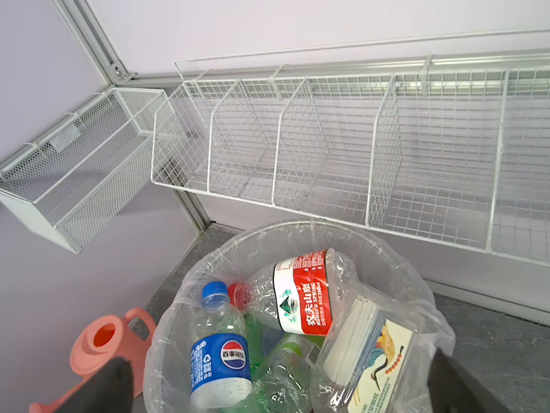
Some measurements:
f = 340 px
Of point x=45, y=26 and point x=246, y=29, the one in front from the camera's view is point x=246, y=29.
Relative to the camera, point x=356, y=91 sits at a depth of 40.8 cm.
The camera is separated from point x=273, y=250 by 40.9 cm.
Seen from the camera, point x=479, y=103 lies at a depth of 35.5 cm.
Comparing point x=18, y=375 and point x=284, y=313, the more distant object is point x=18, y=375.
